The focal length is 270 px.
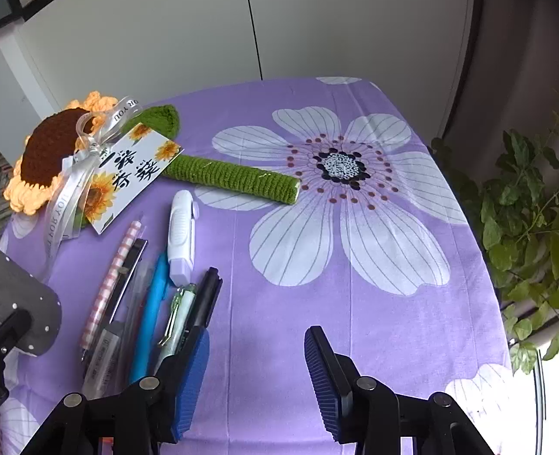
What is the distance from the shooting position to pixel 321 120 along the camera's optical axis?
11.36 inches

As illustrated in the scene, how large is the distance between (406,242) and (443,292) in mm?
48

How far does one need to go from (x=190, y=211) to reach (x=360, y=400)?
0.171 metres

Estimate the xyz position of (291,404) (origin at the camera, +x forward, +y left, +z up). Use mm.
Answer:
(129, -9, -100)

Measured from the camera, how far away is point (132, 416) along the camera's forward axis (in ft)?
0.168

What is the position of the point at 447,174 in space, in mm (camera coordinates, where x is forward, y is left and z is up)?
(480, -358, 123)

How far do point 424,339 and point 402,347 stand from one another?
0.018m

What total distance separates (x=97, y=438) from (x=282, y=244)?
0.166 meters

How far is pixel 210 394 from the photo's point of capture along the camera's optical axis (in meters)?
0.134

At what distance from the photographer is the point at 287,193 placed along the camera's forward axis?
0.204m

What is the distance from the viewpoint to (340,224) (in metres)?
0.203

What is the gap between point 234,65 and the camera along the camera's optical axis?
515 mm

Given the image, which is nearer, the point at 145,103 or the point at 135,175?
the point at 135,175

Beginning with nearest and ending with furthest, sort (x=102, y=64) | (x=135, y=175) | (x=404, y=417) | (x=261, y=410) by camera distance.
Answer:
(x=404, y=417), (x=261, y=410), (x=135, y=175), (x=102, y=64)

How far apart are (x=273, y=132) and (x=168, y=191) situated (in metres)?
0.127

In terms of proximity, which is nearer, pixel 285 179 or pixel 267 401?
pixel 267 401

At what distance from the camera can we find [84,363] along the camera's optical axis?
0.141 m

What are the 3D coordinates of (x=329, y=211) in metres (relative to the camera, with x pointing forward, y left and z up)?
(0.211, -0.040, 0.013)

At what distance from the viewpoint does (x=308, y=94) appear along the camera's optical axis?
0.331m

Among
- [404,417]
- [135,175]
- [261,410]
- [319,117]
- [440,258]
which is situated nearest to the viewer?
[404,417]

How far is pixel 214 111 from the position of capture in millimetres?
319

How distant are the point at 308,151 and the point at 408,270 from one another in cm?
14.3

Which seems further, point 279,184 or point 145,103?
point 145,103
